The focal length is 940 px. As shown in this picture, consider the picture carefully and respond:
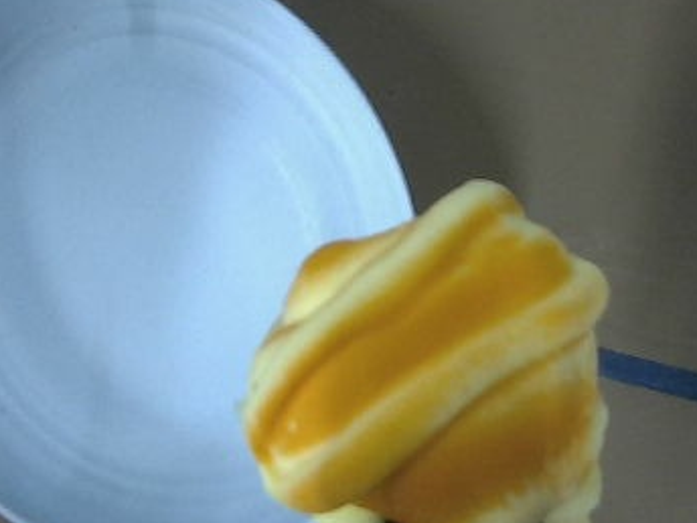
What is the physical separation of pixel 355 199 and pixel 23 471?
15.2 cm

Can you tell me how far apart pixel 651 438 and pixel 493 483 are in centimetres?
21.1

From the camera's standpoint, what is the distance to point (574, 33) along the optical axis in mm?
303

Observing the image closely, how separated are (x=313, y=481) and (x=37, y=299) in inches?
8.81

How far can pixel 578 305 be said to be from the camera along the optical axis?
5.73 inches

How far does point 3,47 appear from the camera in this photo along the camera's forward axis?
0.306 metres

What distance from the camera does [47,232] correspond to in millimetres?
333

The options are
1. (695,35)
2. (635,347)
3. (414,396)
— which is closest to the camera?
(414,396)

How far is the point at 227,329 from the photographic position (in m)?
0.335

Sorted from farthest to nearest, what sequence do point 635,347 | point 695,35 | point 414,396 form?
point 635,347, point 695,35, point 414,396

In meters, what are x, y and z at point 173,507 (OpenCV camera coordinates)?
(-0.062, 0.087, 0.343)

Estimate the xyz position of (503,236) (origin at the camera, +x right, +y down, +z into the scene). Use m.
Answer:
(0.025, -0.004, 0.149)

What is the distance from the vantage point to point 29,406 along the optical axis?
34.4 centimetres

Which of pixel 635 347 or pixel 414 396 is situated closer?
pixel 414 396

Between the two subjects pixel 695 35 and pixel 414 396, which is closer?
pixel 414 396

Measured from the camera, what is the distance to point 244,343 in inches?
13.18

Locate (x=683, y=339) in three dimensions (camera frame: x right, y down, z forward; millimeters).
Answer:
(115, 27, 321)

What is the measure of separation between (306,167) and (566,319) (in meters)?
0.184

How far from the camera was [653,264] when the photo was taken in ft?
1.040

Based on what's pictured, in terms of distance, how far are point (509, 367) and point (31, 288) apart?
0.782 feet

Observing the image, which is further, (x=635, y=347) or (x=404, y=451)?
(x=635, y=347)

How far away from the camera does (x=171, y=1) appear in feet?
0.981
